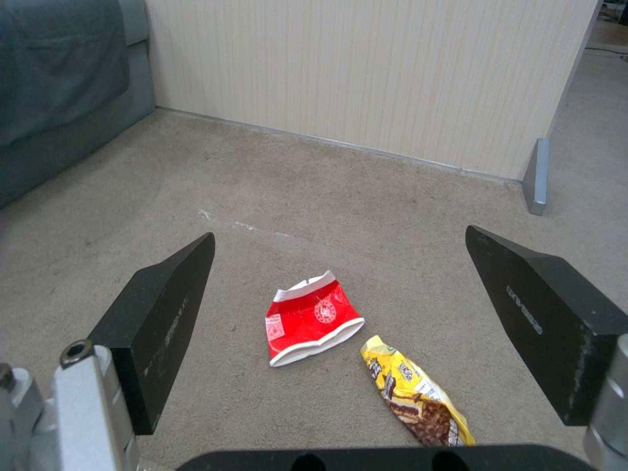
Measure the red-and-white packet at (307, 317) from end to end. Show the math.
True size ≈ 15.2 cm
Edges: (267, 333), (348, 301)
Apparent size = √((348 - 267)² + (333 - 301)²) = 87 px
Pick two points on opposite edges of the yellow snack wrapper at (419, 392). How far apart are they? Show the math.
True size ≈ 6.9 cm
Edges: (396, 414), (432, 381)
Apparent size = √((432 - 396)² + (414 - 381)²) = 49 px
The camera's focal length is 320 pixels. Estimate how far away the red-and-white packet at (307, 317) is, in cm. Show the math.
Distance = focal length · true size / apparent size = 320 · 15.2 / 87 = 55.9 cm
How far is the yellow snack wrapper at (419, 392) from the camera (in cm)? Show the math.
Distance = focal length · true size / apparent size = 320 · 6.9 / 49 = 45.1 cm
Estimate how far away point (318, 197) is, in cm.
84.0
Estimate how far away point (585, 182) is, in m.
1.019
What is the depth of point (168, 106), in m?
1.144
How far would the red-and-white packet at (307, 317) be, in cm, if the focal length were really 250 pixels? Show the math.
Distance = focal length · true size / apparent size = 250 · 15.2 / 87 = 43.7 cm
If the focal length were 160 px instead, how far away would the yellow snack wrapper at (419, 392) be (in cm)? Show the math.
Distance = focal length · true size / apparent size = 160 · 6.9 / 49 = 22.5 cm
